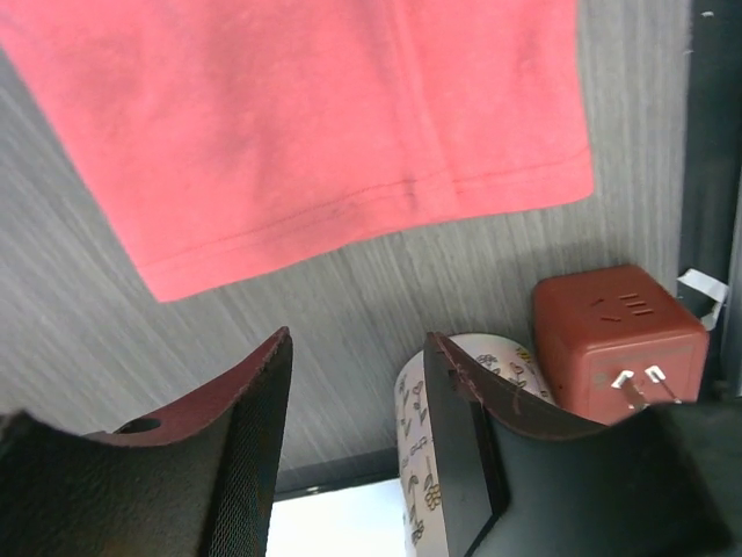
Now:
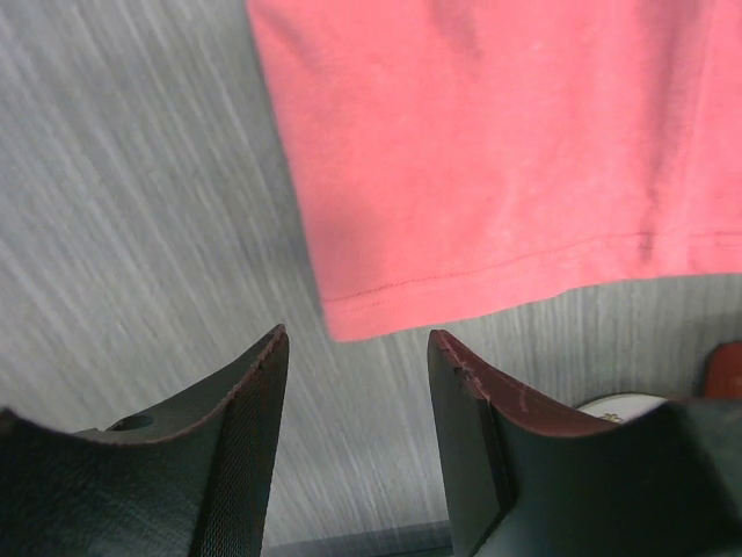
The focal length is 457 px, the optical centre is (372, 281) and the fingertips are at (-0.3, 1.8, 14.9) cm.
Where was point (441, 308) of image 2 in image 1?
[241, 265]
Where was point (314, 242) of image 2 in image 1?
[108, 215]
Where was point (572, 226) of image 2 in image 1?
[338, 181]
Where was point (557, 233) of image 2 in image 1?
[325, 188]
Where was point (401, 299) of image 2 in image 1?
[202, 261]
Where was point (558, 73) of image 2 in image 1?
[275, 38]
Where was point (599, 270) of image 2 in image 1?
[378, 220]
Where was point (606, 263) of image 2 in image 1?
[383, 212]
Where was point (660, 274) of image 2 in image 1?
[433, 219]
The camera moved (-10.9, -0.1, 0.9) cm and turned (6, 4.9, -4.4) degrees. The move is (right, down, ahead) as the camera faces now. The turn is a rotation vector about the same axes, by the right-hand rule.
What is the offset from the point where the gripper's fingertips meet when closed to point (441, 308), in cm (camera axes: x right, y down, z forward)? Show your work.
In image 1: (241, 265)
Lens distortion: small
Without the rotation = (241, 265) rotated by (-6, -4.9, 4.4) degrees = (197, 301)
Disparity in x = 197 - 441 = -244 px
Pixels from centre = 197 - 372 = -175 px
Depth = (focal length * move right - pixels from centre * move ahead) / disparity = (457 * (-10.9) - (-175) * 0.9) / (-244) = (-4981.3 - (-157.5)) / (-244) = -4823.8 / (-244) = 19.8 cm
Right of the camera = (x - centre x) * depth / focal length = (441 - 372) * 19.8 / 457 = 3.0 cm
Down from the camera = (y - centre y) * depth / focal length = (308 - 281) * 19.8 / 457 = 1.2 cm
Offset = (right, down, depth) - fingertips = (3.0, 1.2, 19.8) - (-0.3, 1.8, 14.9) = (3.3, -0.6, 4.9) cm
Would the fingertips close on that exact spot? no
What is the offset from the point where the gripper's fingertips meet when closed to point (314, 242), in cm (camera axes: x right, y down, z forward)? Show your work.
In image 1: (108, 215)
Lens distortion: small
Without the rotation = (108, 215) rotated by (-6, -4.9, 4.4) degrees = (61, 239)
Disparity in x = 61 - 314 = -253 px
Pixels from centre = 61 - 372 = -311 px
Depth = (focal length * move right - pixels from centre * move ahead) / disparity = (457 * (-10.9) - (-311) * 0.9) / (-253) = (-4981.3 - (-279.9)) / (-253) = -4701.4 / (-253) = 18.6 cm
Right of the camera = (x - centre x) * depth / focal length = (314 - 372) * 18.6 / 457 = -2.4 cm
Down from the camera = (y - centre y) * depth / focal length = (242 - 281) * 18.6 / 457 = -1.6 cm
Offset = (right, down, depth) - fingertips = (-2.4, -1.6, 18.6) - (-0.3, 1.8, 14.9) = (-2.1, -3.4, 3.7) cm
Would the fingertips close on that exact spot? no
